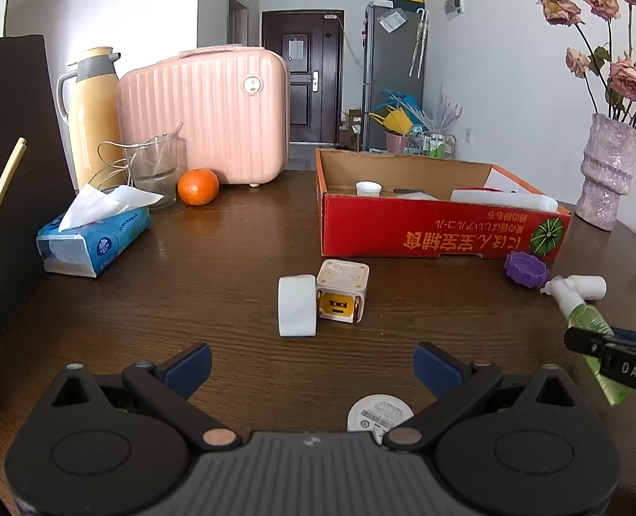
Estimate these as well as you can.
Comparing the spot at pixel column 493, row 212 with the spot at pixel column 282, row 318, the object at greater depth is the spot at pixel column 493, row 212.
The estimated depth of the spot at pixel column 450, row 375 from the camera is 9.9 centimeters.
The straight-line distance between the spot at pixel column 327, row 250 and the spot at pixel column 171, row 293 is 16.2 centimeters.
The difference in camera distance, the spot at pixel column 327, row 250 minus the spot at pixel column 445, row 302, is 5.6 centimeters.
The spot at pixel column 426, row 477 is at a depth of 4.5 centimeters.
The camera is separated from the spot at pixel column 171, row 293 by 27.4 centimeters.
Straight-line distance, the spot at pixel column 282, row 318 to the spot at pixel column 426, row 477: 17.2 centimeters.
